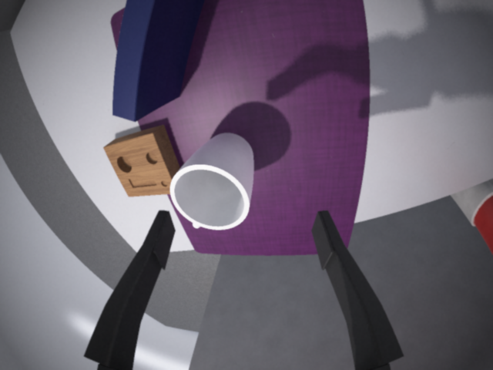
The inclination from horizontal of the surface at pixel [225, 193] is 84°.
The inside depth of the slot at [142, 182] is 3 millimeters.
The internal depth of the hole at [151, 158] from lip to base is 7 millimeters.
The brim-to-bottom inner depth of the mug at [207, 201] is 88 millimeters.
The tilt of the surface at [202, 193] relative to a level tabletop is 86°.
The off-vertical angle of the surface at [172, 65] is 0°.
